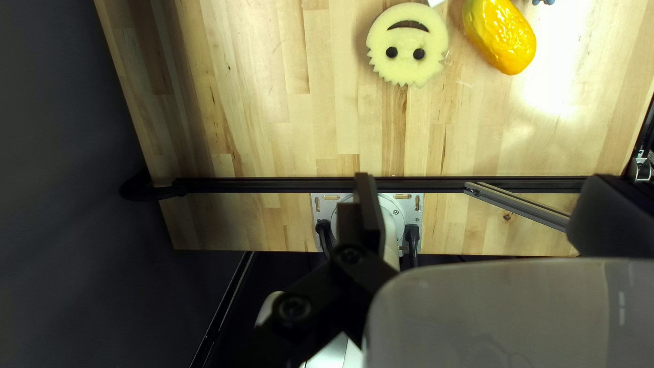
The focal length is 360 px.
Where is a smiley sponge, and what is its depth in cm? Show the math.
Pixel: (407, 33)
Endpoints: (366, 40), (447, 48)
Apparent size = √((447 − 366)² + (48 − 40)²) = 81 px
Physical size ≈ 10.1 cm
Distance = focal length × physical size ÷ apparent size = 360 × 10.1 ÷ 81 = 44.9 cm
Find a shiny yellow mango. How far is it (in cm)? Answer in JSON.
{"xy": [498, 28], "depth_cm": 42.8}
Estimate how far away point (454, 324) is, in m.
0.067
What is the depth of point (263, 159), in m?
0.598
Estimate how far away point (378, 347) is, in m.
0.067
